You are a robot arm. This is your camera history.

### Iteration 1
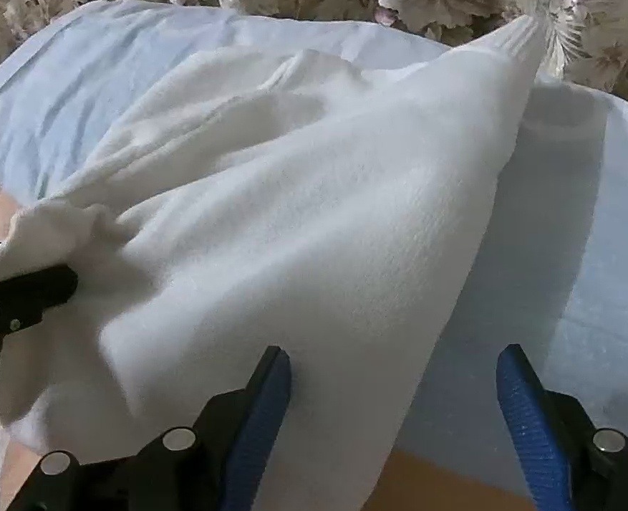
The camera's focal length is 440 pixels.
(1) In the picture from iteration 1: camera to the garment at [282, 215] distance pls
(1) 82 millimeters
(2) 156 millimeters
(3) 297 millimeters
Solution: 2

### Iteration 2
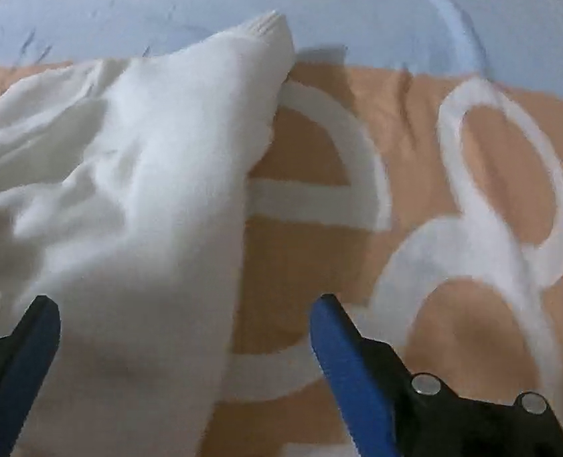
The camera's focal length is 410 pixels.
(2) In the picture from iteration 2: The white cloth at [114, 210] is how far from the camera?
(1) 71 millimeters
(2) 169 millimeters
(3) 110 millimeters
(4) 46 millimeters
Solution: 2
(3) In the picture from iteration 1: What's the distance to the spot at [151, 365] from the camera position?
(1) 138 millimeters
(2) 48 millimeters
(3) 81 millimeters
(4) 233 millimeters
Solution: 1
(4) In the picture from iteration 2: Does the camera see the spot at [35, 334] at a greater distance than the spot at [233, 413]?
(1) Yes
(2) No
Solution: 2
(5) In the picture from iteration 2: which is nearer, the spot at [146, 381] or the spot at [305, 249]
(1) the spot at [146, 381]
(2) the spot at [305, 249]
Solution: 1
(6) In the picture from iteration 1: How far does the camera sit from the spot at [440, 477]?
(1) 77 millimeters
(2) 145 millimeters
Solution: 2
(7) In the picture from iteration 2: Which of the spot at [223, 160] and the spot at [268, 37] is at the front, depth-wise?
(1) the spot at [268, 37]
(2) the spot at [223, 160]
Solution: 2
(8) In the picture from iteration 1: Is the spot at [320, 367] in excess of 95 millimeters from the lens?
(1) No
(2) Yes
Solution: 2
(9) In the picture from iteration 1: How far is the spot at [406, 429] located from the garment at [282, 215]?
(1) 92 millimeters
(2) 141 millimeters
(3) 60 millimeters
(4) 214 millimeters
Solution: 1
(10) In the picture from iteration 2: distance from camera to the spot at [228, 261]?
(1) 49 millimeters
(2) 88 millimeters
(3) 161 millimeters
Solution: 3
